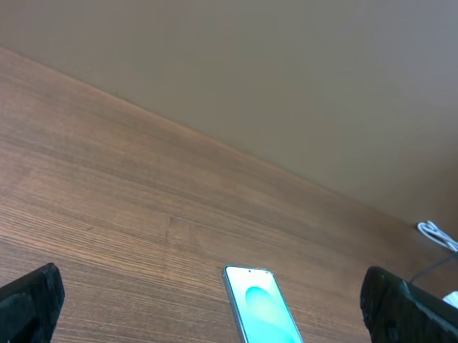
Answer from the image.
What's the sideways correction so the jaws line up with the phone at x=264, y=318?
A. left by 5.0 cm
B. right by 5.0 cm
B.

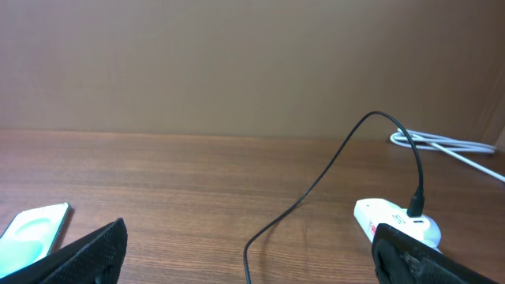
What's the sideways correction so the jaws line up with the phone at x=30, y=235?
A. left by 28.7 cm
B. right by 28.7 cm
A.

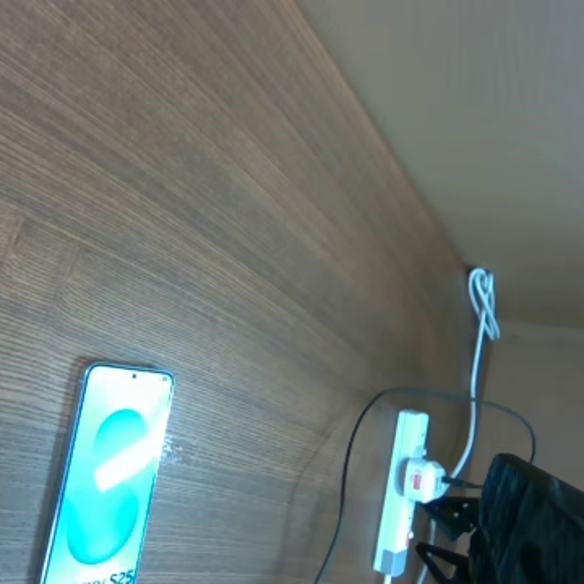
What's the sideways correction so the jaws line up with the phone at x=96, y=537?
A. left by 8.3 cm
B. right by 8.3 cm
A.

